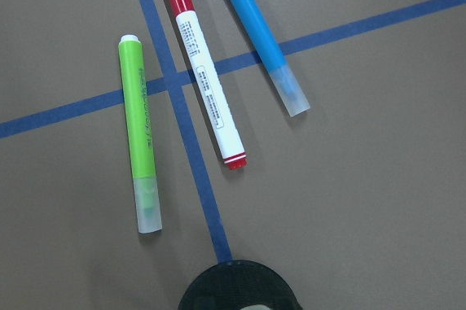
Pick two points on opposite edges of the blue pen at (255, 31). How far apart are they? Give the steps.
Physical span ≈ 1.5 cm
Edges: (248, 35), (267, 25)
Span in the image = √((267 - 248)² + (35 - 25)²) = 21 px
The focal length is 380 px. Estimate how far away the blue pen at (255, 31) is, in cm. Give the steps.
Depth = focal length · physical span / span in the image = 380 · 1.5 / 21 = 27.1 cm
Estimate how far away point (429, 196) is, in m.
0.265
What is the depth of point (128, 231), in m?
0.252
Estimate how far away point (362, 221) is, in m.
0.260
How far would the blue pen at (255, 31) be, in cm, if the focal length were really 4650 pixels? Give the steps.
Depth = focal length · physical span / span in the image = 4650 · 1.5 / 21 = 332.1 cm
